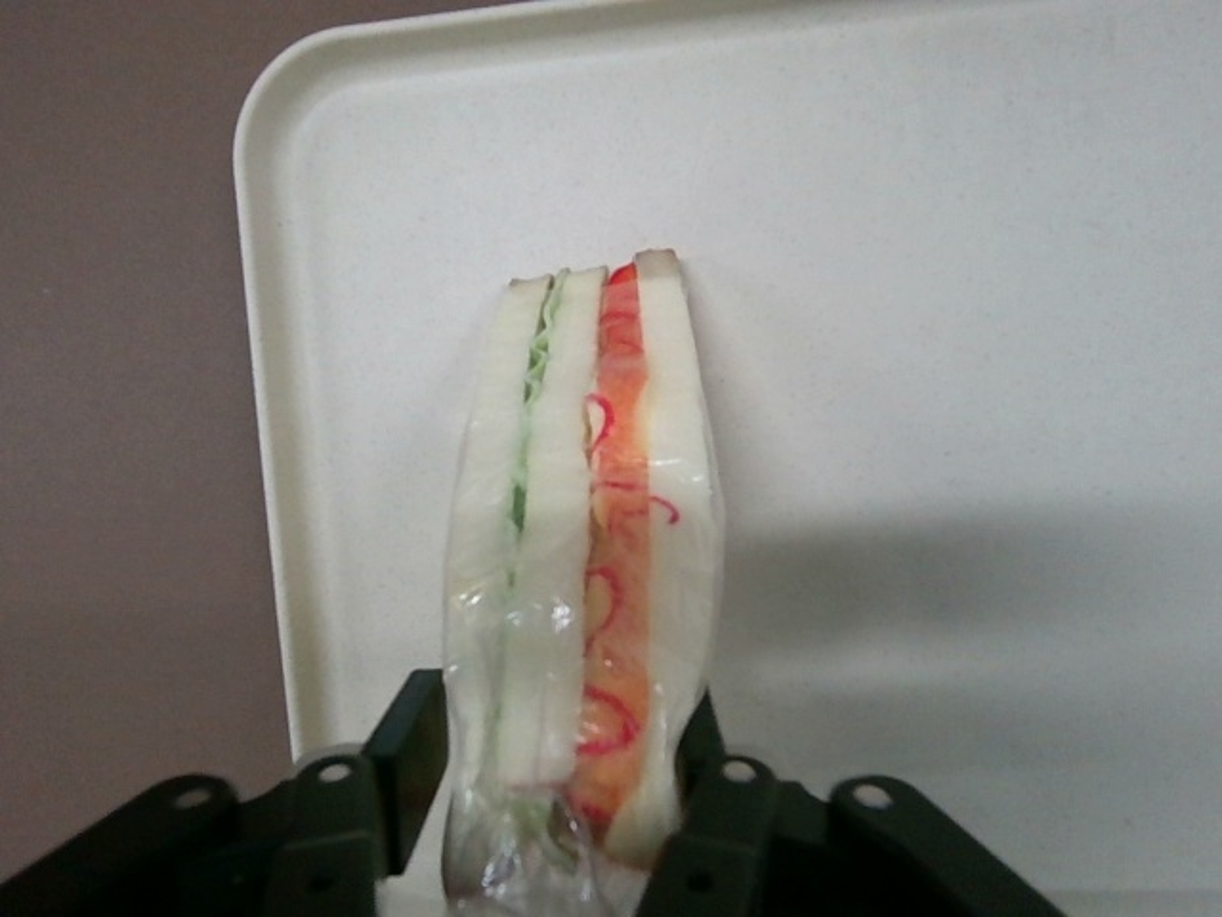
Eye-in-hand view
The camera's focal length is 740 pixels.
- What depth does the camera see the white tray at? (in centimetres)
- Approx. 19.3 cm.
